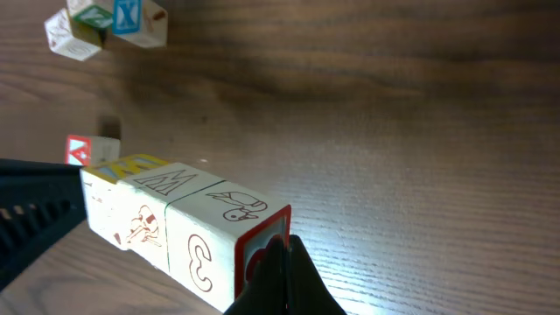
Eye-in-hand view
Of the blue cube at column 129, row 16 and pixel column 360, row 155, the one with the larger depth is the blue cube at column 129, row 16.
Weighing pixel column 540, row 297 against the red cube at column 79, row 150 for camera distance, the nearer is pixel column 540, row 297.
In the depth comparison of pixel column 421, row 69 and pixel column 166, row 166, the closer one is pixel column 166, row 166.
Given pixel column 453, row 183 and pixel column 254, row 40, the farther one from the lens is pixel column 254, row 40.
